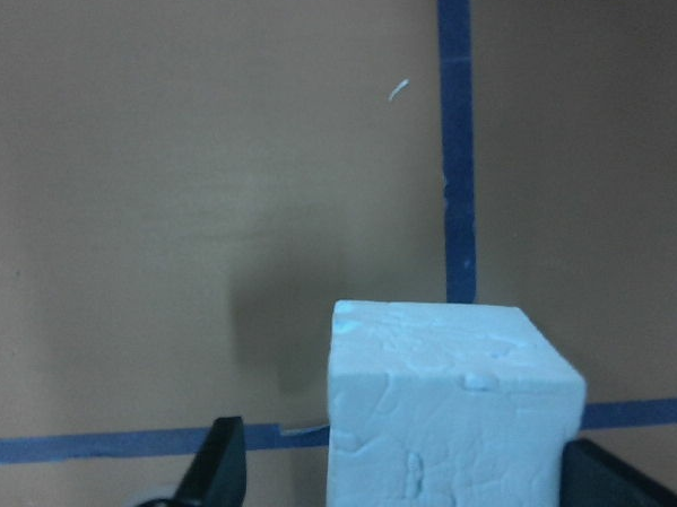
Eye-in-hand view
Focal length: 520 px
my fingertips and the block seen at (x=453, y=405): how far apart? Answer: 46 millimeters
